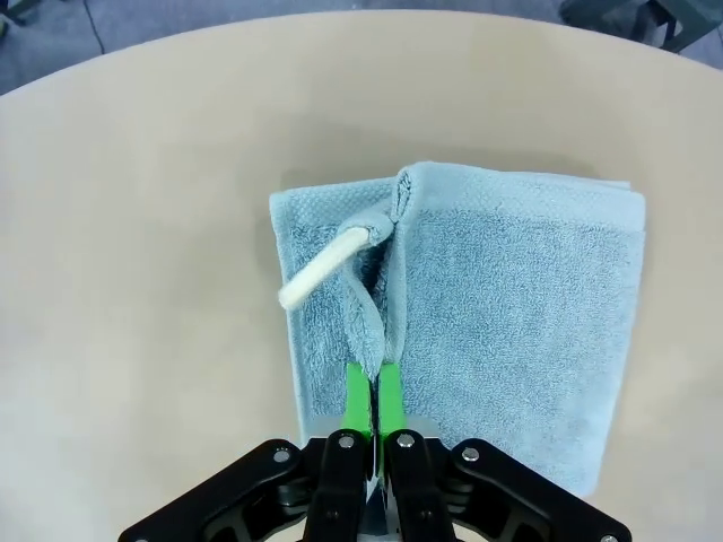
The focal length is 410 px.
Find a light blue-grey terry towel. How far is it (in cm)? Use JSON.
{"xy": [495, 282], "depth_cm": 16.6}
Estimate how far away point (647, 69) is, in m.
0.17
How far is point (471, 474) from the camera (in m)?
0.09
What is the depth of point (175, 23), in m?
0.95
